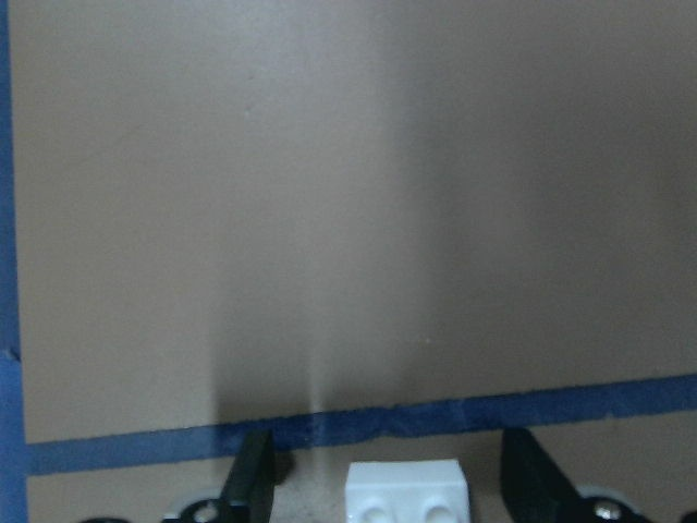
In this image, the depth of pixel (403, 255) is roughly 6.4 in.
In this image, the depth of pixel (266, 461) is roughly 5.5 in.
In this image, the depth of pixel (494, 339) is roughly 6.3 in.
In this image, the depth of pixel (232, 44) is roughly 6.9 in.
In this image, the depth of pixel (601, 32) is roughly 6.5 in.
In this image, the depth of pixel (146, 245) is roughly 6.7 in.
